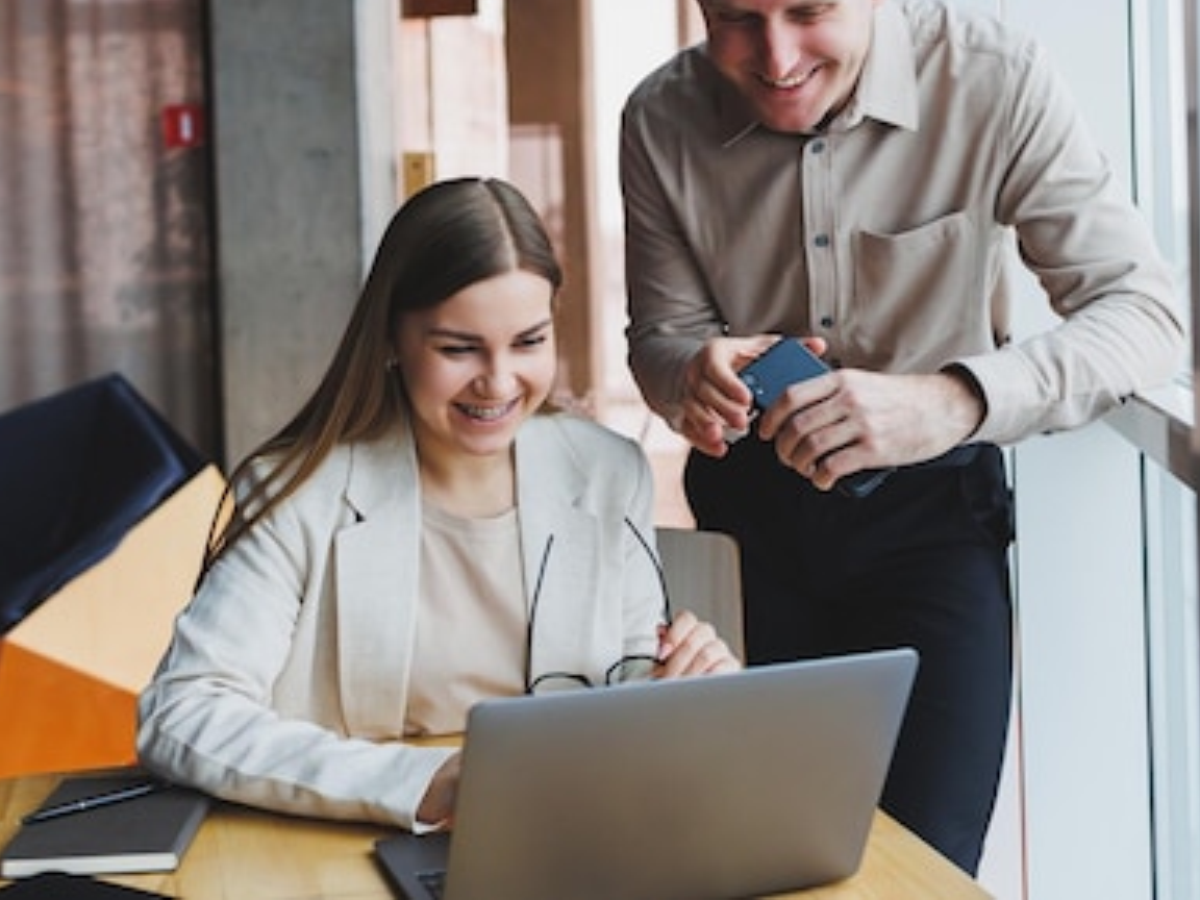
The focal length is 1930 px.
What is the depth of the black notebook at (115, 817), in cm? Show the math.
Opposite edges: (20, 826), (203, 819)
Actual size ≈ 16.4 cm
Size in pixels = sqrt((203 - 20)^2 + (826 - 819)^2) = 183 px
Distance = focal length * actual size / size in pixels = 1930 * 16.4 / 183 = 173.0 cm
